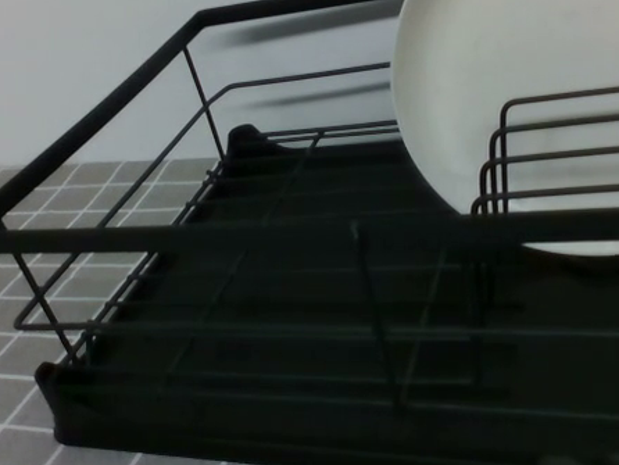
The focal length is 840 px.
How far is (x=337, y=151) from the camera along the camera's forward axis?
0.71 metres

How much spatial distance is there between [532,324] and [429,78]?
159 mm

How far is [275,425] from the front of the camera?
0.43 metres

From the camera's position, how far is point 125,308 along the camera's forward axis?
592mm

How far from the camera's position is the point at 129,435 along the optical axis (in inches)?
18.34

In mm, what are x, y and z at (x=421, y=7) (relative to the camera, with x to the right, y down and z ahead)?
(63, -128, 500)

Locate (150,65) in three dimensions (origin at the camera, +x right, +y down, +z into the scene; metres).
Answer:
(-0.122, -0.128, 0.653)

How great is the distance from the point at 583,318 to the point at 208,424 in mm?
209

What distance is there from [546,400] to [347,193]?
27.4 centimetres

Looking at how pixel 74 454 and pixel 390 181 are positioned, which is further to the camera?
pixel 390 181

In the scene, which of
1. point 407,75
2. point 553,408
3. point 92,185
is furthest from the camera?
point 92,185

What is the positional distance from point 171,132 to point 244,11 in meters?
0.17

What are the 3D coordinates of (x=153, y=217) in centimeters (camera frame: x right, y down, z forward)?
(-13.6, -1.4, 73.2)

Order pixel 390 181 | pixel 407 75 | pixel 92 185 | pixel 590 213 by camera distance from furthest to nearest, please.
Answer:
1. pixel 92 185
2. pixel 390 181
3. pixel 407 75
4. pixel 590 213

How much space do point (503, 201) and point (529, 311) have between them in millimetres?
66

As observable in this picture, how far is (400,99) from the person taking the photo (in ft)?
1.68

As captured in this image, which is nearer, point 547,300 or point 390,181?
point 547,300

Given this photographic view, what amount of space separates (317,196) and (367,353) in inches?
8.05

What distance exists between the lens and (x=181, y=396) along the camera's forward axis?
0.45 m

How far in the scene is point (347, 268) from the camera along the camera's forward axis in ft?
1.84

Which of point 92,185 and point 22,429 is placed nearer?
point 22,429

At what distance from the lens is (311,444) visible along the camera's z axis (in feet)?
1.39

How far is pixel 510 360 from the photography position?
0.44 meters
